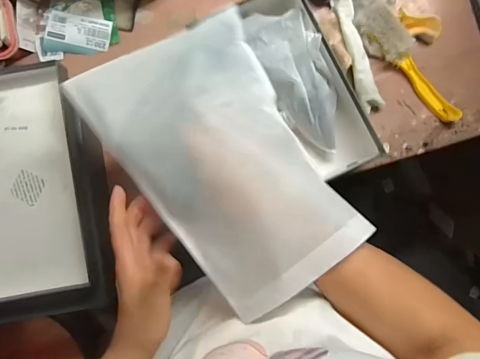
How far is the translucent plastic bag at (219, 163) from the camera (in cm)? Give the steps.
Opposite edges: (145, 47), (301, 292)
Actual span ≈ 29.5 cm
Apparent span = sqrt((301 - 145)^2 + (292 - 47)^2) = 290 px
Focal length ≈ 390 px
Distance from the camera = focal length * actual span / apparent span = 390 * 29.5 / 290 = 39.7 cm
